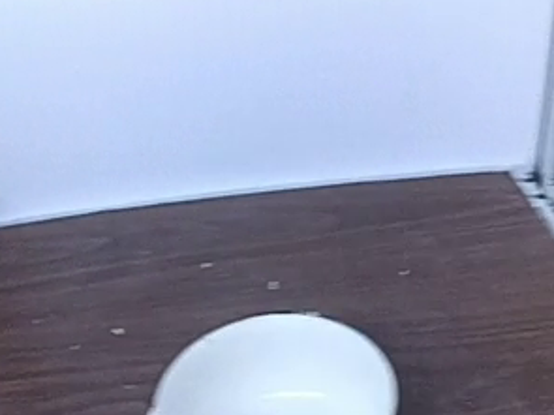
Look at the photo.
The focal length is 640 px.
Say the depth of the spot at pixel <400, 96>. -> I'd estimate 20.9 inches.
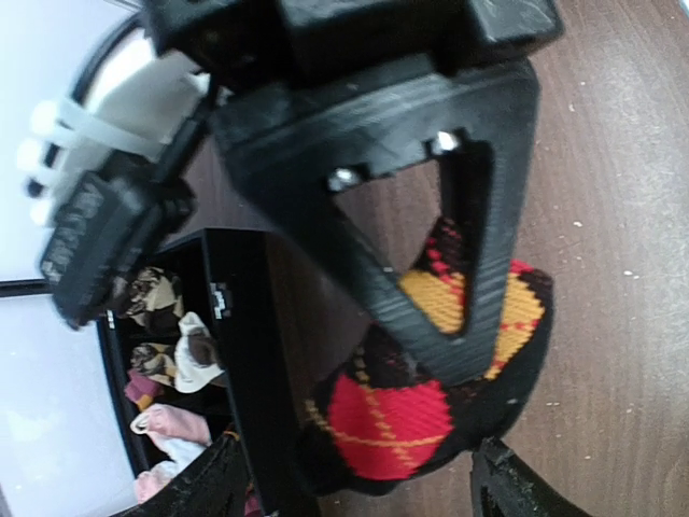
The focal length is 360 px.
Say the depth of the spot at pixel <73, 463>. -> I'd estimate 13.1 inches.
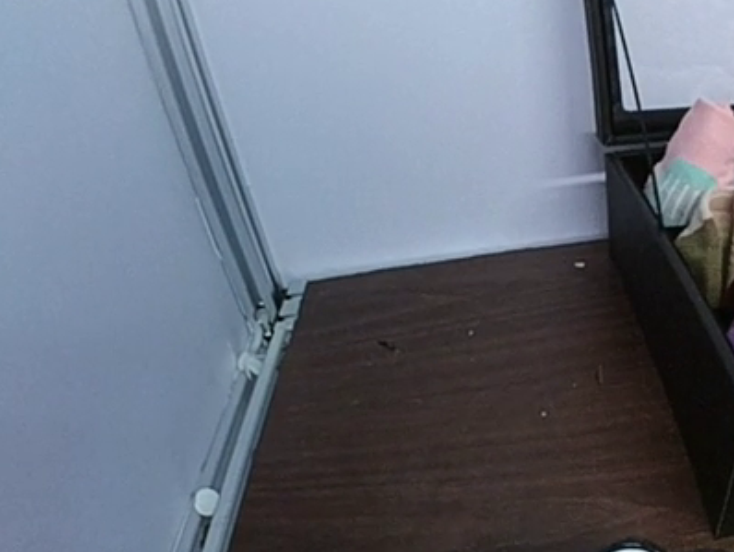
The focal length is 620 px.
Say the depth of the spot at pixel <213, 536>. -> I'd estimate 11.1 inches.
